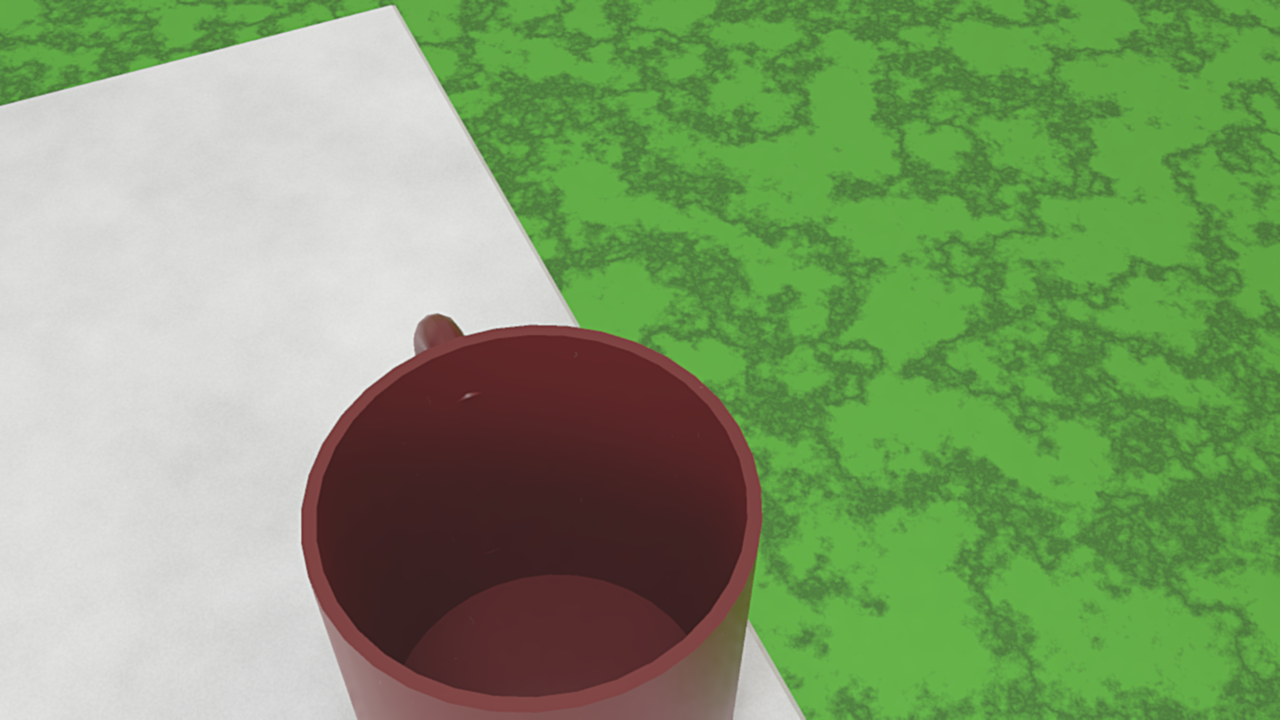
Less than 70 cm from the camera: is that where the mug @ 534,533 is? (Y/N)

Y

In terms of distance from the camera, does the surface at 716,533 exceed the surface at 641,629? (Y/N)

N

The surface at 831,338 is it farther from camera than the surface at 659,608? (Y/N)

Y

camera to the surface at 356,139 distance pls
Use cm.

approx. 49.8 cm

